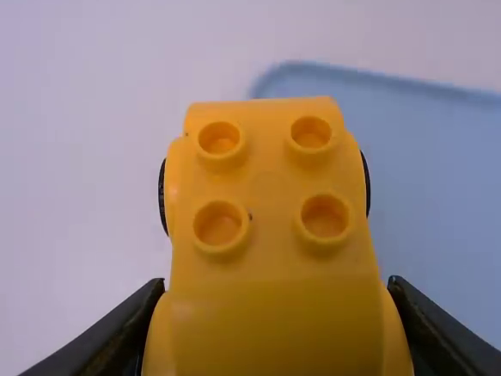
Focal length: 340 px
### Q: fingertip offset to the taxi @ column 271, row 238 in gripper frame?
left: 0.002 m, up: 0.030 m and back: 0.013 m

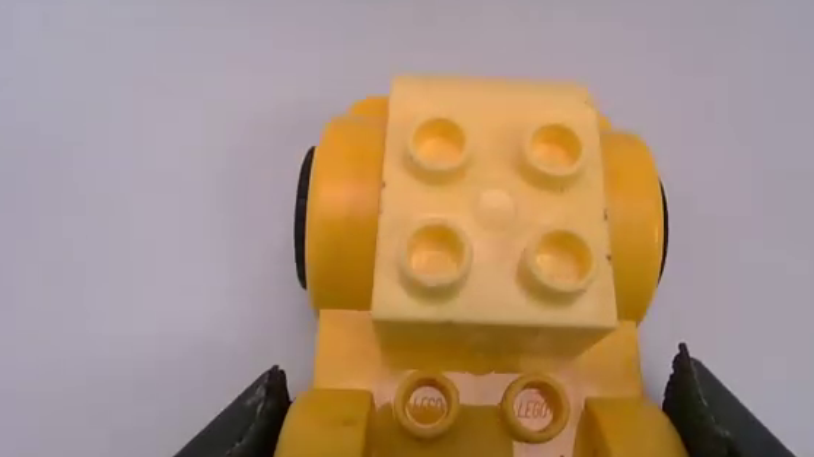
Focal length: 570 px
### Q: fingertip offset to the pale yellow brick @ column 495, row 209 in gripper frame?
right: 0.006 m, up: 0.039 m and back: 0.004 m

